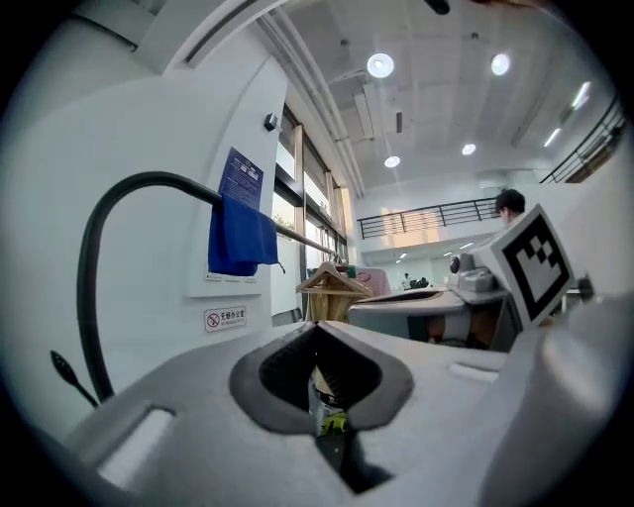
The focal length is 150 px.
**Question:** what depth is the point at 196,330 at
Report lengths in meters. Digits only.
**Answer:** 0.507

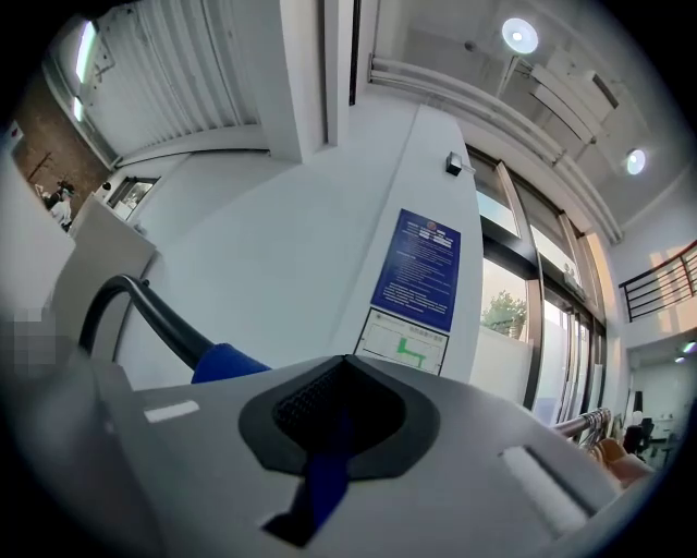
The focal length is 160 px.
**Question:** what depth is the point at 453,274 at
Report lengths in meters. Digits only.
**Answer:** 0.581

